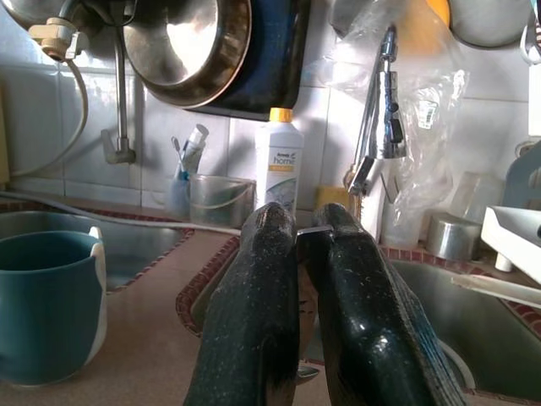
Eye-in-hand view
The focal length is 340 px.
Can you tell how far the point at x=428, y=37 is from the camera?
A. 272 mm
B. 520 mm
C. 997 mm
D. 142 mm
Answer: B
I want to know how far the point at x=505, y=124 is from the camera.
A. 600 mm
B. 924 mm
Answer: A
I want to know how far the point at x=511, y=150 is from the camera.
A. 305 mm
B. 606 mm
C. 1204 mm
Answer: B
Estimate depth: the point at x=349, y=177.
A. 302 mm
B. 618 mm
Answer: B
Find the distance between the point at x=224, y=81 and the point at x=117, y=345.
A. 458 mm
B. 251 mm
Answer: A
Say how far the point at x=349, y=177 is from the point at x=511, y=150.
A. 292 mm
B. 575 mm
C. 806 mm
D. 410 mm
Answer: A
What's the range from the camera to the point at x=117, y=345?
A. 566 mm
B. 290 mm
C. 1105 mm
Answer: B
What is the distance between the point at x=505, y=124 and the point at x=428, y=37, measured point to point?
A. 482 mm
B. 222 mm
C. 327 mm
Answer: B
